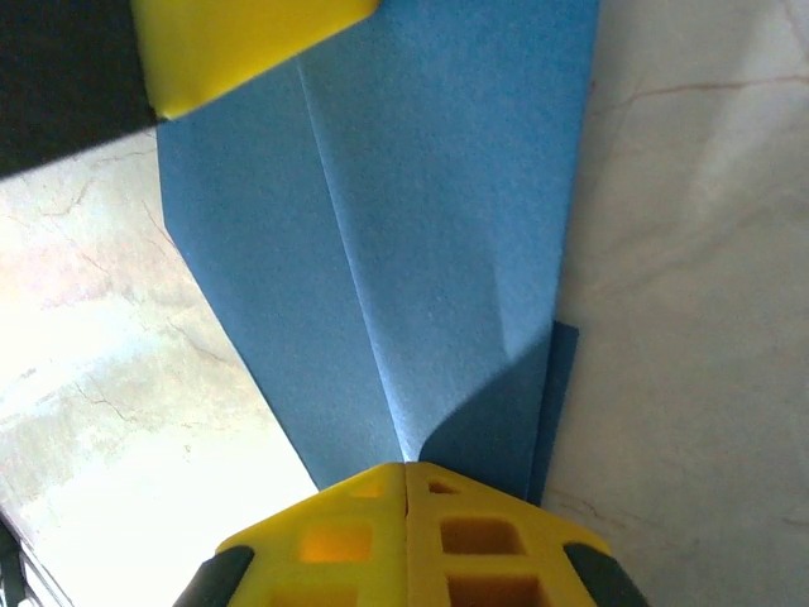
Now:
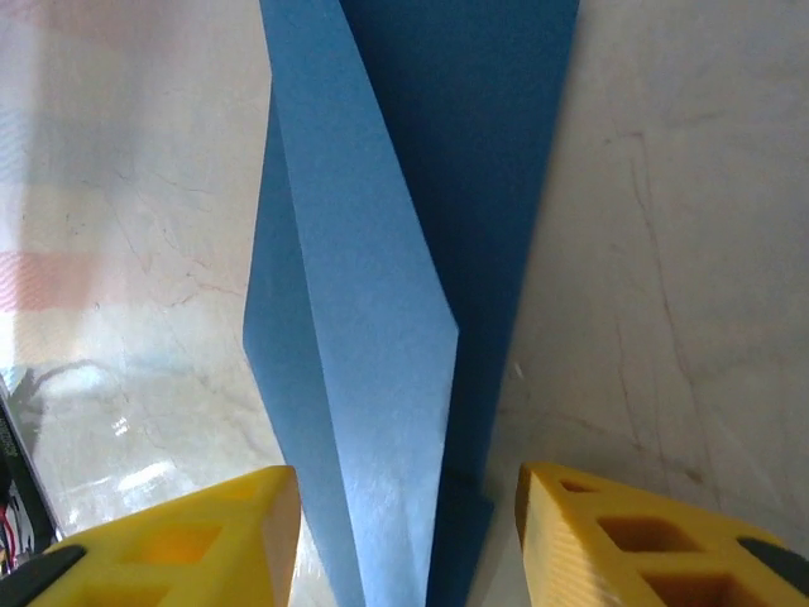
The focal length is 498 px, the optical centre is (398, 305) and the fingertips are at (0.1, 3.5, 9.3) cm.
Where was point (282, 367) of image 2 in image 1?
[224, 236]
